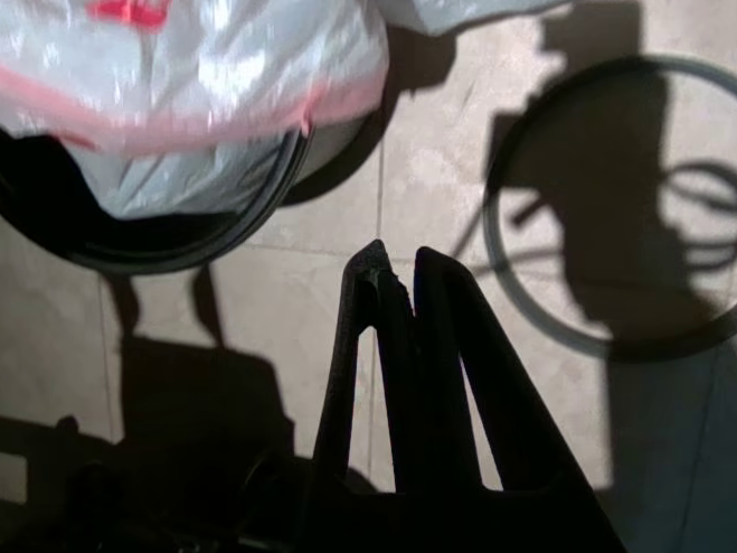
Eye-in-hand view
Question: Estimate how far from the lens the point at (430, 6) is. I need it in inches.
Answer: 17.4 inches

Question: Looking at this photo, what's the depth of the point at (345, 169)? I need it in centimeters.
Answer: 64.2 centimeters

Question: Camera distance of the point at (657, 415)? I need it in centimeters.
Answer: 60.7 centimeters

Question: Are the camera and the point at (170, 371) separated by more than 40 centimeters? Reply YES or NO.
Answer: YES

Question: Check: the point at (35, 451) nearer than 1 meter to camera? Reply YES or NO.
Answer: YES

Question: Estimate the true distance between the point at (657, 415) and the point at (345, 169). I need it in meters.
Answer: 0.341 meters

